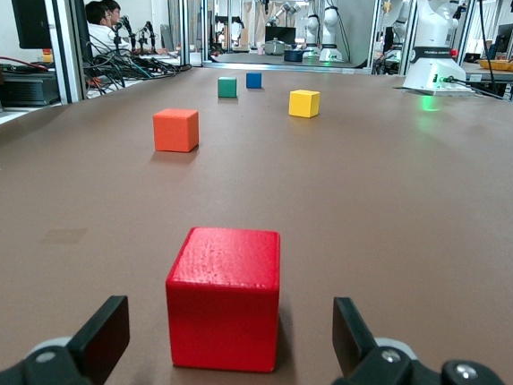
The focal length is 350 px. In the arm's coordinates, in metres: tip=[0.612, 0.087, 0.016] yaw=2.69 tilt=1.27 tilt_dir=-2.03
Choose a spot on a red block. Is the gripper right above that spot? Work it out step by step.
Red block: pixel (221, 284)
Where the gripper would land: (231, 305)
Gap right in the picture ≈ -0.003 m
Gap up in the picture ≈ -0.012 m, ignoring height (the point only appears above the landing spot because of the viewpoint)
Picture right, in the arm's axes = (cos(yaw), sin(yaw)) = (cos(2.69), sin(2.69)) = (-0.900, 0.436)
Picture up, in the arm's axes = (-sin(yaw), cos(yaw)) = (-0.436, -0.900)
Move = gap right * picture right + gap up * picture up = -0.003 * (-0.900, 0.436) + (-0.012) * (-0.436, -0.900) = (0.008, 0.009) m
Target = tip + move = (0.612, 0.087) + (0.008, 0.009) = (0.620, 0.096) m
Distance to move = sqrt(0.008^2 + 0.009^2) = 0.012 m
Lined up (within 0.02 m)? 0.012 < 0.02, so yes
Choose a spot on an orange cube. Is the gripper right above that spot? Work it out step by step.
Orange cube: pixel (175, 125)
Where the gripper would land: (231, 305)
Gap right in the picture ≈ -0.092 m
Gap up in the picture ≈ 0.318 m
Picture right, in the arm's axes = (cos(yaw), sin(yaw)) = (cos(2.69), sin(2.69)) = (-0.900, 0.436)
Picture up, in the arm's axes = (-sin(yaw), cos(yaw)) = (-0.436, -0.900)
Move = gap right * picture right + gap up * picture up = -0.092 * (-0.900, 0.436) + 0.318 * (-0.436, -0.900) = (-0.056, -0.326) m
Target = tip + move = (0.612, 0.087) + (-0.056, -0.326) = (0.556, -0.239) m
Distance to move = sqrt((-0.056)^2 + (-0.326)^2) = 0.331 m
Lined up (within 0.02 m)? 0.331 >= 0.02, so no
